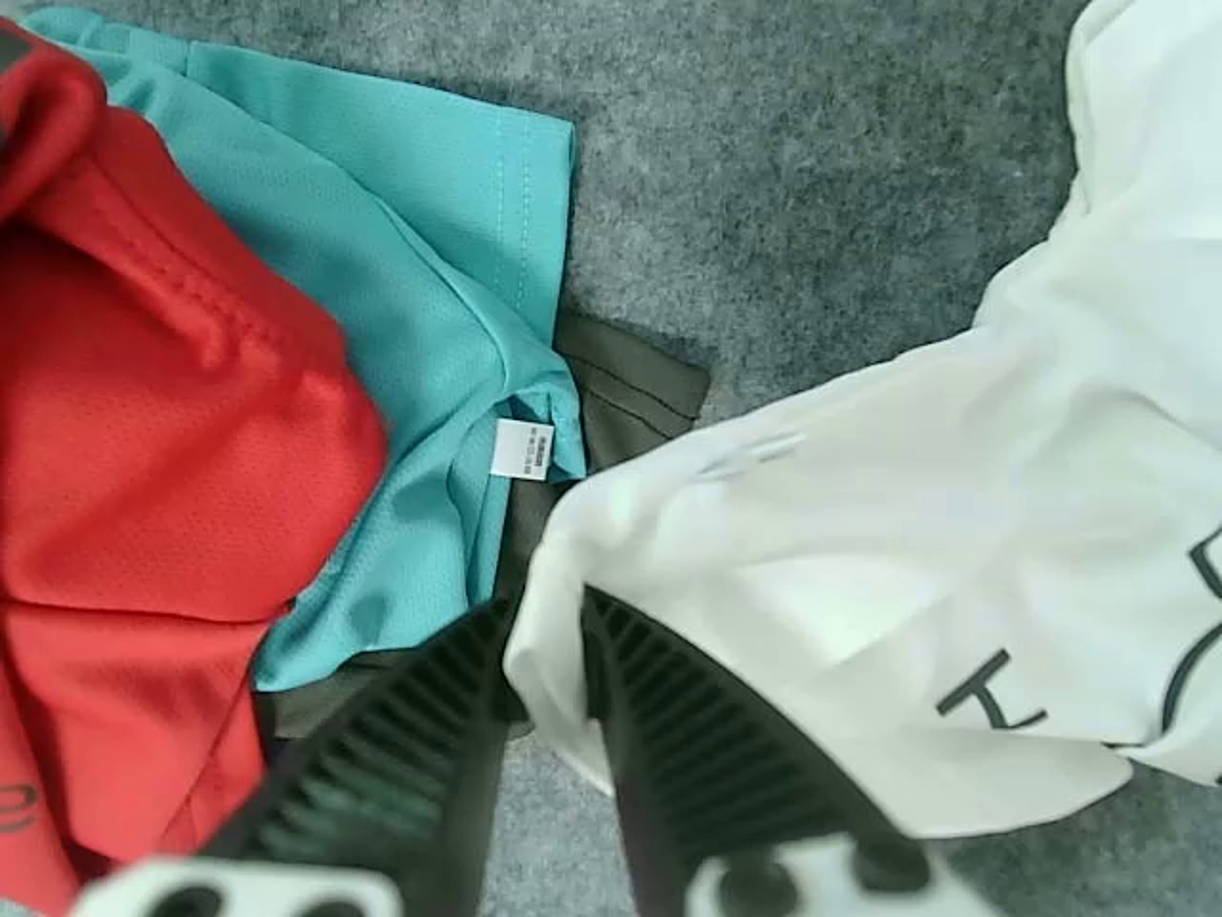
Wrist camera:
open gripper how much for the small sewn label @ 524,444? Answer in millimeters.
I'd estimate 14 mm.
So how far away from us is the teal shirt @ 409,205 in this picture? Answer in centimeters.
Roughly 20.6 cm.
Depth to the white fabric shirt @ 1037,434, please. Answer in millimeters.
The white fabric shirt @ 1037,434 sits about 178 mm away.
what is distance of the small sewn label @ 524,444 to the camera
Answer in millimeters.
The depth is 200 mm.
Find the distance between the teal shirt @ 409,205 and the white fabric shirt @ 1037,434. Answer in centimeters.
The distance is about 14.9 cm.
